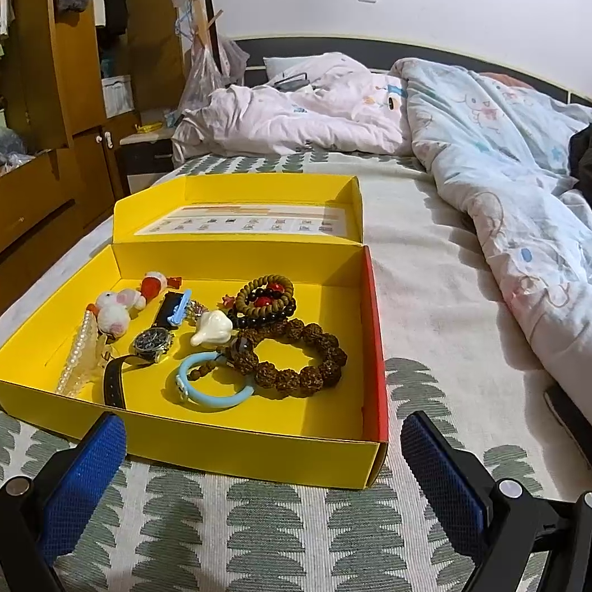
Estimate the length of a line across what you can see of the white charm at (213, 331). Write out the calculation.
True span ≈ 3.5 cm
Opposite edges: (207, 348), (222, 311)
Span in pixels = sqrt((222 - 207)^2 + (348 - 311)^2) = 40 px
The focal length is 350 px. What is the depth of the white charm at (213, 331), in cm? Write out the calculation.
Depth = focal length * true span / span in pixels = 350 * 3.5 / 40 = 30.6 cm
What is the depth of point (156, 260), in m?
0.426
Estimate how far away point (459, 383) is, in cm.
26.8
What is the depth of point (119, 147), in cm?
151.9
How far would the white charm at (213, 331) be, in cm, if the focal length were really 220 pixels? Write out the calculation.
Depth = focal length * true span / span in pixels = 220 * 3.5 / 40 = 19.2 cm
